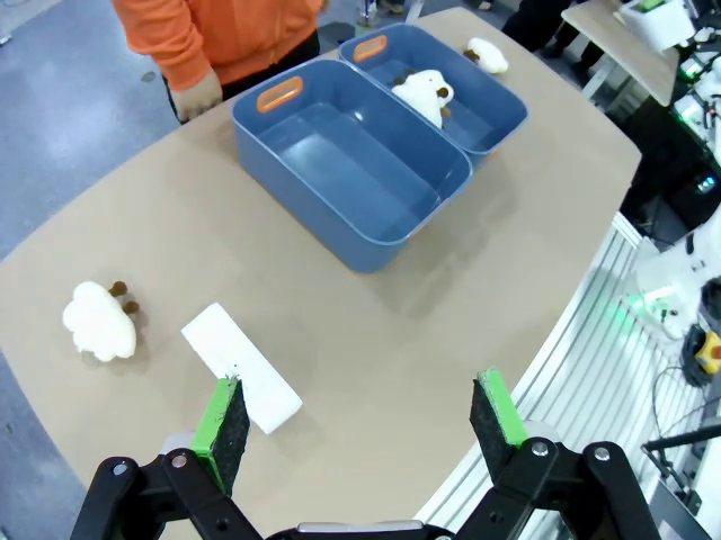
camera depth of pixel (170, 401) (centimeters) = 40.1
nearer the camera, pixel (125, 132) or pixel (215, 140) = pixel (215, 140)
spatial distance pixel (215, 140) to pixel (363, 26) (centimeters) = 205.9
